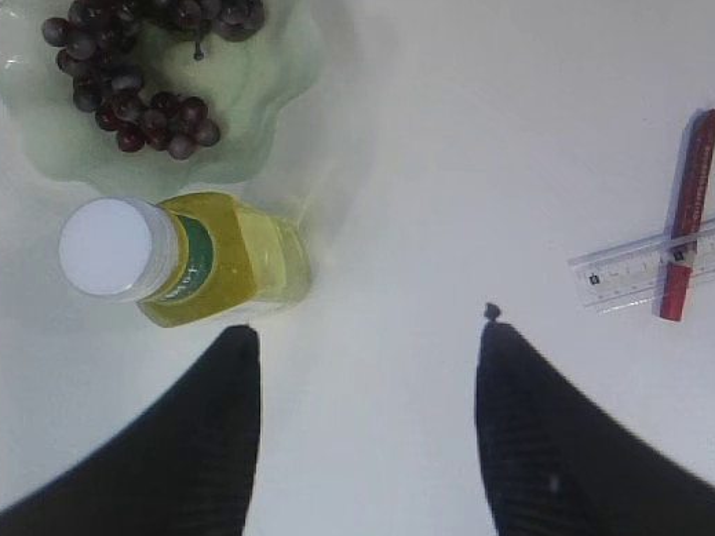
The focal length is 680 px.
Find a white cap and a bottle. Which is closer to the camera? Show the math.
White cap: at (120, 248), depth ~ 25.7 cm
Bottle: at (199, 255), depth ~ 29.5 cm
Compare the depths: 25.7 < 29.5
Answer: white cap
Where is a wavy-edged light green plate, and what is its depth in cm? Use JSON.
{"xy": [248, 79], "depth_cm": 47.7}
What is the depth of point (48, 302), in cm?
47.9
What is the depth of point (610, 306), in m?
0.418
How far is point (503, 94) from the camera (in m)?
0.450
